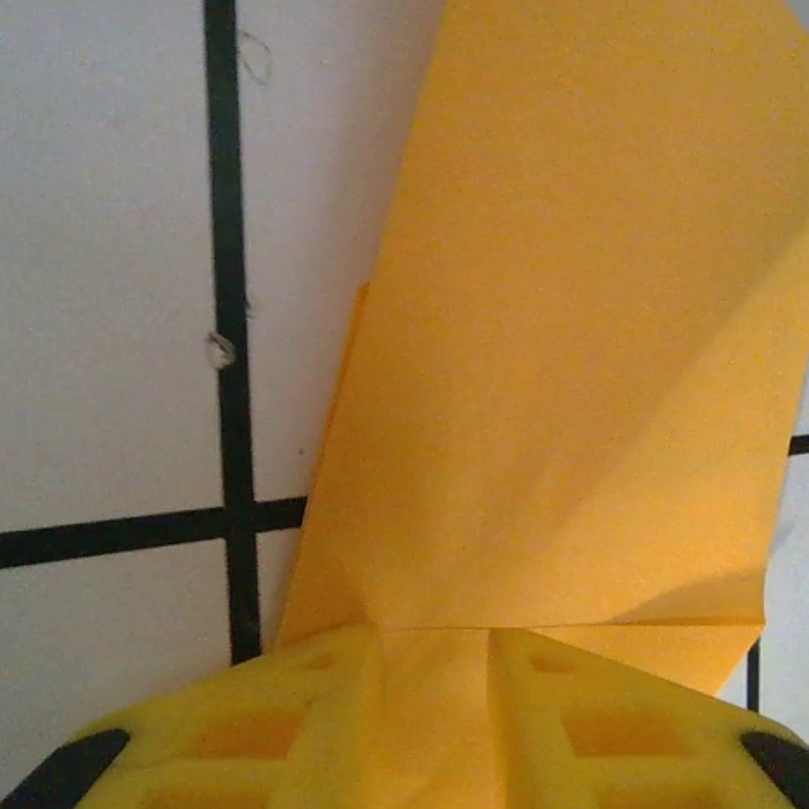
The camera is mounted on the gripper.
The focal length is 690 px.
To line up on the orange paper sheet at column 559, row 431, the camera view shows the gripper should go up.
The approach-axis offset between the TCP and the orange paper sheet is 26 mm.
Relative to the gripper, the orange paper sheet is on the right.
